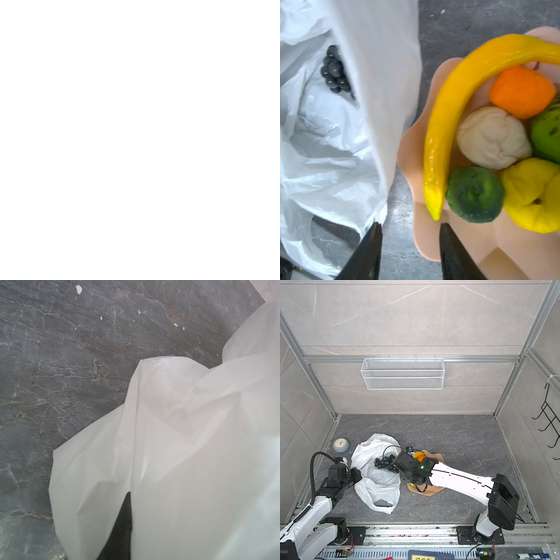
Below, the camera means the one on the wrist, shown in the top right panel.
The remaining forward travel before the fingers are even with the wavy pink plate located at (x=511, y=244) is 4.7 cm.
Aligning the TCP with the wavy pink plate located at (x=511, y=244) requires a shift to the right.
